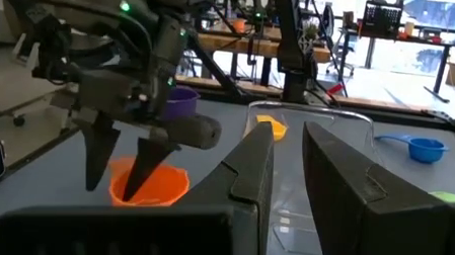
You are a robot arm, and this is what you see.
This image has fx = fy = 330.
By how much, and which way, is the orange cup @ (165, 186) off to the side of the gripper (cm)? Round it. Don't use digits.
left by twelve centimetres
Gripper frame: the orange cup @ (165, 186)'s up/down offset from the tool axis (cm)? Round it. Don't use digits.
down by nineteen centimetres
